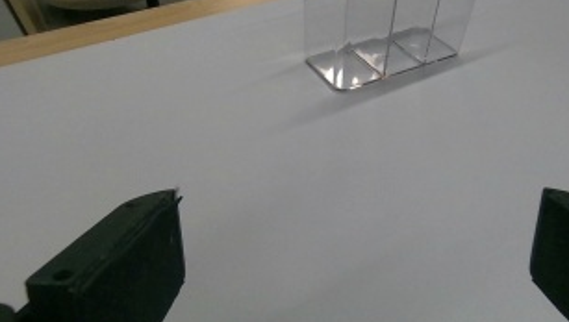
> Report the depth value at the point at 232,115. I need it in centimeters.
roughly 29.6 centimeters
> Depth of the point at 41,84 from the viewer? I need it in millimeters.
roughly 332 millimeters
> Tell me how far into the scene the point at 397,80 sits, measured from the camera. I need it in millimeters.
roughly 320 millimeters
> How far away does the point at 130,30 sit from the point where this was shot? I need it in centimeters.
roughly 43.1 centimeters
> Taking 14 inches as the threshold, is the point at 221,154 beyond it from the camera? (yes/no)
no
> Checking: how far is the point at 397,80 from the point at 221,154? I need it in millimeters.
roughly 154 millimeters
